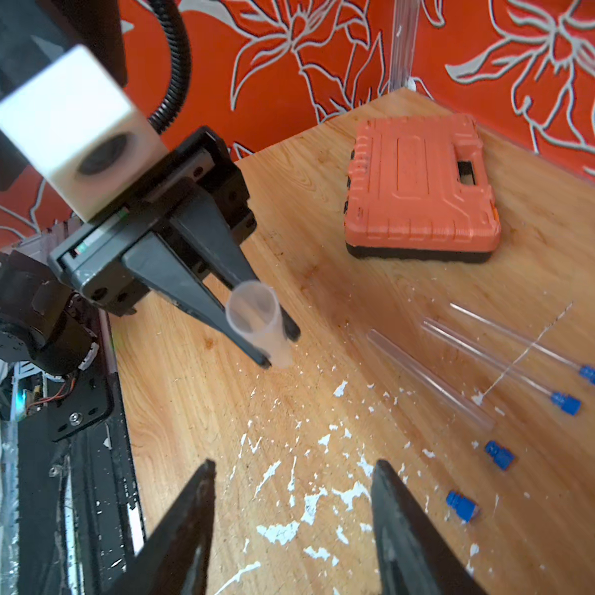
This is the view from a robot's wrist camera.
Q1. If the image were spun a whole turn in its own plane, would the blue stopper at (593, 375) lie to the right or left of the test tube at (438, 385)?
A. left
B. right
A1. B. right

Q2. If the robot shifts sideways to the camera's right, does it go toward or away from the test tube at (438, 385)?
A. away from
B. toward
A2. B. toward

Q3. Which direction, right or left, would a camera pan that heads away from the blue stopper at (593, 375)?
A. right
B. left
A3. B. left

